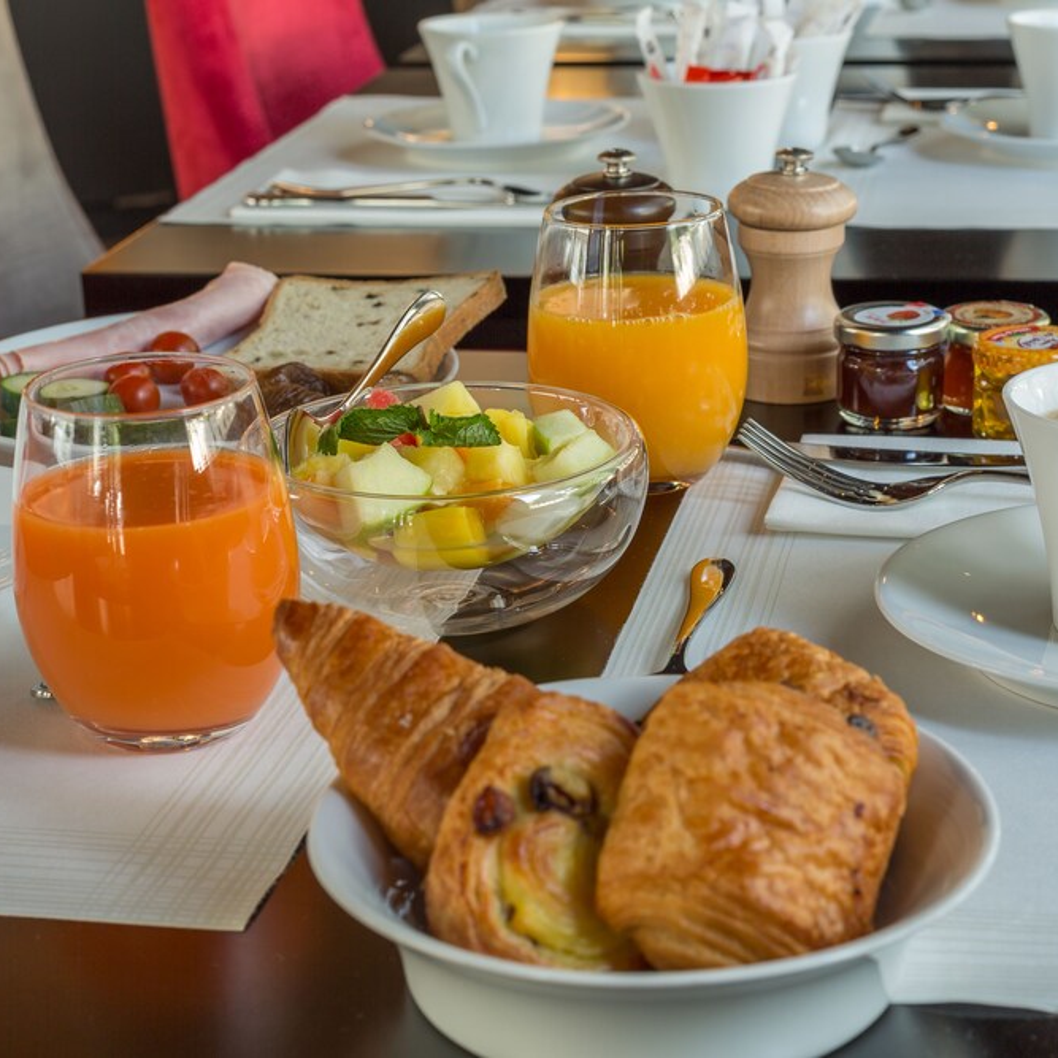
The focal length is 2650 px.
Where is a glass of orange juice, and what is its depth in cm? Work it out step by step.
Pixel: (153, 544)
Endpoints: (137, 357), (168, 747)
Size in the image = √((168 − 137)² + (747 − 357)²) = 391 px
Real size ≈ 11.3 cm
Distance from the camera = focal length × real size / size in the image = 2650 × 11.3 / 391 = 76.6 cm
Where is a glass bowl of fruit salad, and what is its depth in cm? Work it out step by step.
Pixel: (462, 502)
Endpoints: (294, 508), (646, 492)
Size in the image = √((646 − 294)² + (508 − 492)²) = 352 px
Real size ≈ 11.4 cm
Distance from the camera = focal length × real size / size in the image = 2650 × 11.4 / 352 = 85.8 cm
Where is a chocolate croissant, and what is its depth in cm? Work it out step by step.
Pixel: (747, 827)
Endpoints: (608, 922), (874, 741)
Size in the image = √((874 − 608)² + (922 − 741)²) = 322 px
Real size ≈ 7.7 cm
Distance from the camera = focal length × real size / size in the image = 2650 × 7.7 / 322 = 63.4 cm
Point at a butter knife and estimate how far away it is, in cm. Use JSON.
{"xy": [922, 457], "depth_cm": 97.9}
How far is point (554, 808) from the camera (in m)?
0.65
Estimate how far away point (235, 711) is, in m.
0.79
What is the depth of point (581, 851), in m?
0.65
